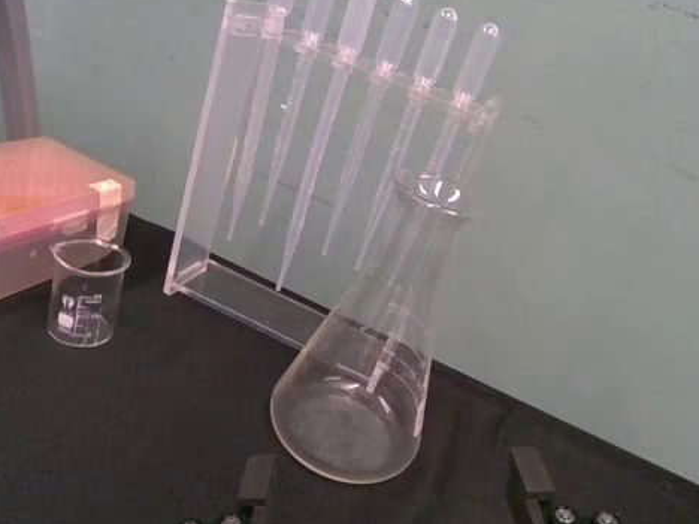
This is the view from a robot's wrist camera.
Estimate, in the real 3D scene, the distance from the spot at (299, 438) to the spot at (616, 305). 446 millimetres
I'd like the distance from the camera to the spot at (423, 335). 302 millimetres
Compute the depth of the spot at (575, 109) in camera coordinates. 577 millimetres
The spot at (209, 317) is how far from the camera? 384 millimetres
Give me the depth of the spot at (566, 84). 573 millimetres
